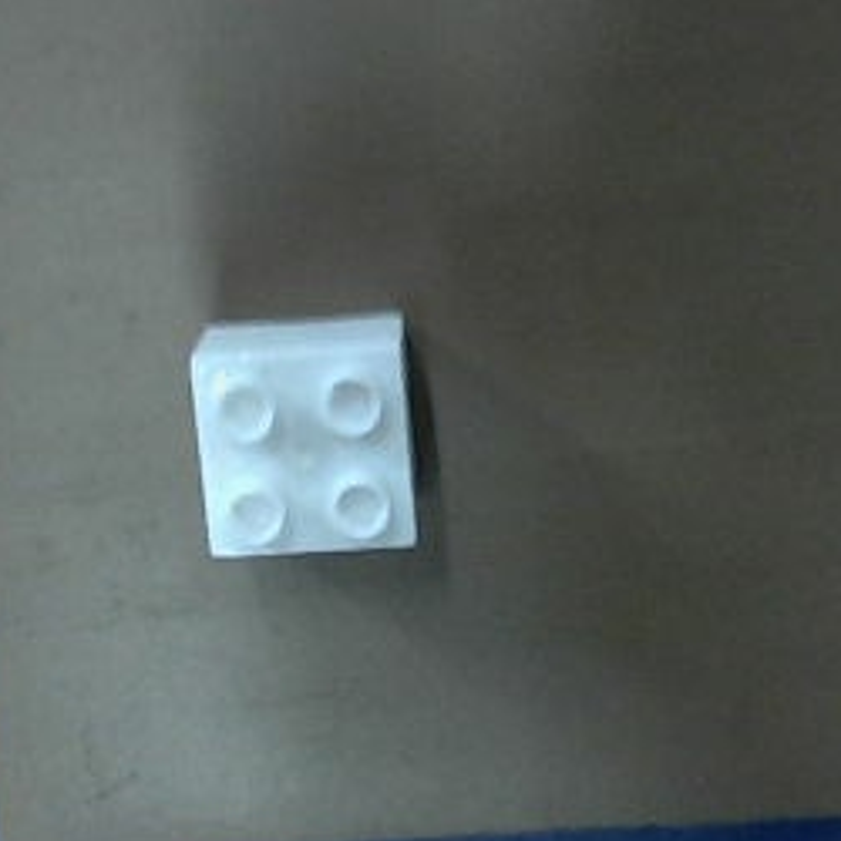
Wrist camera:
Estimate the block located at (314, 439)'s real width, not how big it looks in the image. I need it in m.
Answer: about 0.032 meters
How far is the block located at (314, 439) from me, looking through this camera (m)?
Answer: about 0.234 meters
